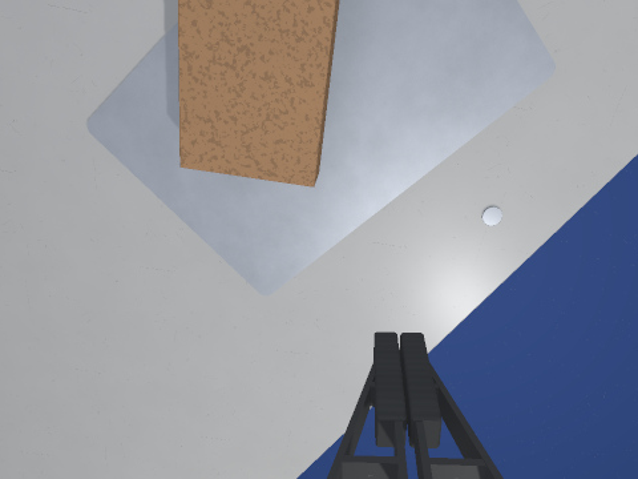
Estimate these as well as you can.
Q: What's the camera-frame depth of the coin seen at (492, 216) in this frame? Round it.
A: Its depth is about 0.41 meters.
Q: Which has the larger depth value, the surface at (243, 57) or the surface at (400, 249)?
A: The surface at (400, 249) is the more distant one.
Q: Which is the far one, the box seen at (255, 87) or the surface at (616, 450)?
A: The surface at (616, 450) is further.
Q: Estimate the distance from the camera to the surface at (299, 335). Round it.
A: 0.49 meters.
